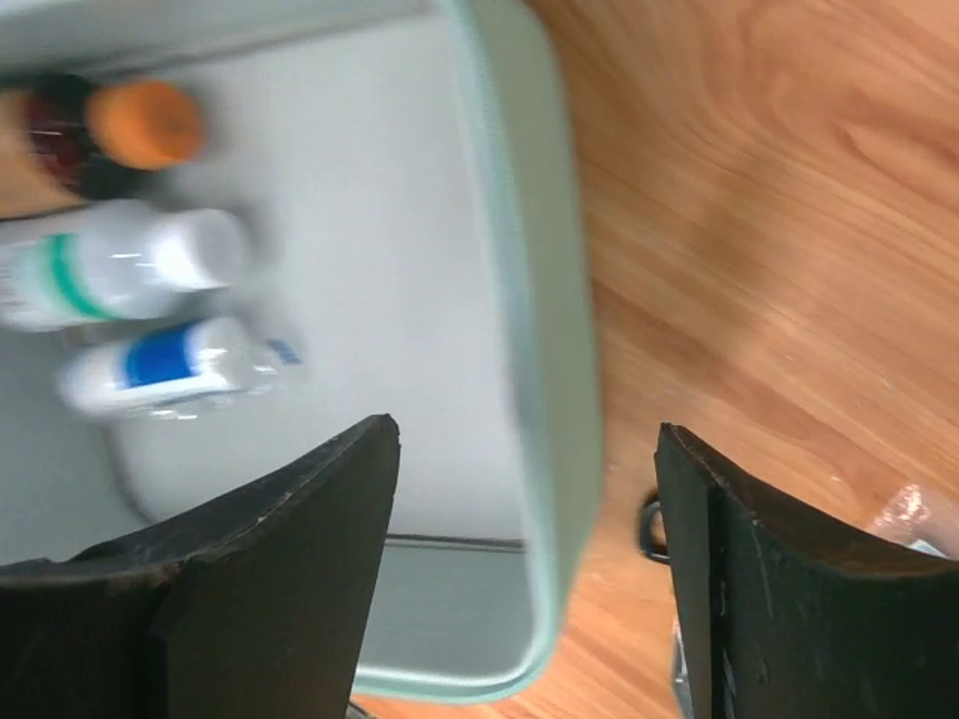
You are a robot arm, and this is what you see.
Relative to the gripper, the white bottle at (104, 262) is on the left.
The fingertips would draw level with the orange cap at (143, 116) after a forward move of 11.9 cm.
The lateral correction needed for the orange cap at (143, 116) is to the left.
